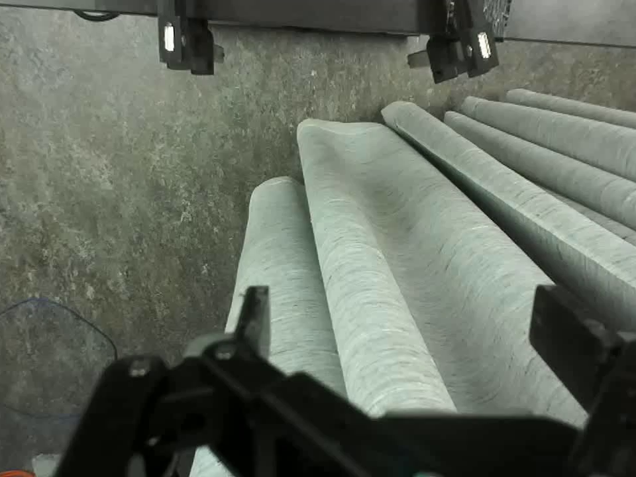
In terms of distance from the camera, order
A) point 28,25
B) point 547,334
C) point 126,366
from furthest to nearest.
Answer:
point 28,25 → point 547,334 → point 126,366

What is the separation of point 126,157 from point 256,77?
42.1 centimetres

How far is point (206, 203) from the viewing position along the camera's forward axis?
4.443 feet

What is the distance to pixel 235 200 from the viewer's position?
1350 millimetres

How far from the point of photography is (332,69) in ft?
3.789

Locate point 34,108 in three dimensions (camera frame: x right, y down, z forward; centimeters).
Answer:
(-75.6, -34.6, 127.9)

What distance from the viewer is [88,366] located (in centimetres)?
155.1

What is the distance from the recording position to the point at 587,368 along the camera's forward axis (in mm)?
130

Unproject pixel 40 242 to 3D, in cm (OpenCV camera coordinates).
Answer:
(-81.4, 1.3, 140.6)

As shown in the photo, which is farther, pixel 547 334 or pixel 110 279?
pixel 110 279

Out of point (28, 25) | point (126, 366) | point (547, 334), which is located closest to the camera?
point (126, 366)

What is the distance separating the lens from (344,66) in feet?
3.774

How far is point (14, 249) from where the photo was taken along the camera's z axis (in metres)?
1.415

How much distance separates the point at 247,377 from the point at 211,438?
0.023 m

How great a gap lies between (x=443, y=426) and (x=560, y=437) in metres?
0.021

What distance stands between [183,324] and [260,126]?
654mm

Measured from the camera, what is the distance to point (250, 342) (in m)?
0.125

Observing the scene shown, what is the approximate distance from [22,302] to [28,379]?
11.35 inches

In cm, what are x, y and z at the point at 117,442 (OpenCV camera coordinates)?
(-3.6, 3.6, 8.6)

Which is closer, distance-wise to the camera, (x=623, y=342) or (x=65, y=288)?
(x=623, y=342)

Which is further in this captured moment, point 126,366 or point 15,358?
point 15,358

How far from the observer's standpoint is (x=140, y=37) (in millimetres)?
1204
